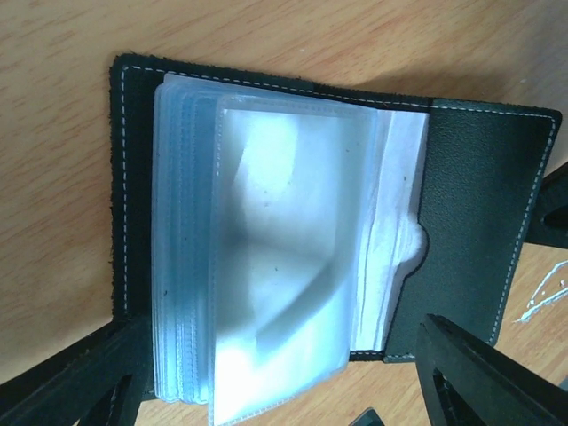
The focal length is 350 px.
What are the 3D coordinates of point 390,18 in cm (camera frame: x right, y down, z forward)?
(3.8, -6.6, 11.9)

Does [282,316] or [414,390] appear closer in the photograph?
[282,316]

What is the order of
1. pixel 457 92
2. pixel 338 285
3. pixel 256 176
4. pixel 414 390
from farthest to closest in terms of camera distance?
pixel 414 390
pixel 457 92
pixel 338 285
pixel 256 176

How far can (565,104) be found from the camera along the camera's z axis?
165 mm

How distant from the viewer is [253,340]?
95 mm

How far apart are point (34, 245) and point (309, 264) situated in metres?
0.076

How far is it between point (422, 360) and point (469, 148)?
7.4 centimetres

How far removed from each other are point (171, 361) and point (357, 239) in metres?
0.067

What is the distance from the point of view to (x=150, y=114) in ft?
0.308

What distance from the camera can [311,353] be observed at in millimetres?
109

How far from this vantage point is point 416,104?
4.44 inches

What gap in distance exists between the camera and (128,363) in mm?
85

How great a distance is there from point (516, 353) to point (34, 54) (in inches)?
9.96

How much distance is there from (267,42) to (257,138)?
41mm

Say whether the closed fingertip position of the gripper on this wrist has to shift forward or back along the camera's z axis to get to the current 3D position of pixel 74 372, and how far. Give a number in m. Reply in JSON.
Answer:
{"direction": "back", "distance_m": 0.031}

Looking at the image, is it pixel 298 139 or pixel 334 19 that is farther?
pixel 334 19

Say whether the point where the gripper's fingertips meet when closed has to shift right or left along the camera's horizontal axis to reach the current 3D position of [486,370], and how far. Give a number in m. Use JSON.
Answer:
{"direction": "right", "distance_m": 0.038}

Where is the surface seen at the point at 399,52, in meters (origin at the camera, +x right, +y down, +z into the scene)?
(0.042, -0.056, 0.123)

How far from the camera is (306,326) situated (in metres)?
0.106

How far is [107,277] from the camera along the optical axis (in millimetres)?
102

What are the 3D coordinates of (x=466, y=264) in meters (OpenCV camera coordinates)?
(0.072, 0.021, 0.134)

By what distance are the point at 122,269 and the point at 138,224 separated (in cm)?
1.4

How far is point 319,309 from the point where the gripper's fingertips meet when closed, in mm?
17

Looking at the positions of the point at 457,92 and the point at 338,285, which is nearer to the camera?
the point at 338,285

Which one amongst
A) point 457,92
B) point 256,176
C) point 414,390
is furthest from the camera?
point 414,390

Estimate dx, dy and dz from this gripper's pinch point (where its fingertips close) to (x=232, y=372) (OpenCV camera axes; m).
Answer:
(-0.014, 0.010, -0.002)

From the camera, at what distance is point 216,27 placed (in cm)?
9.9
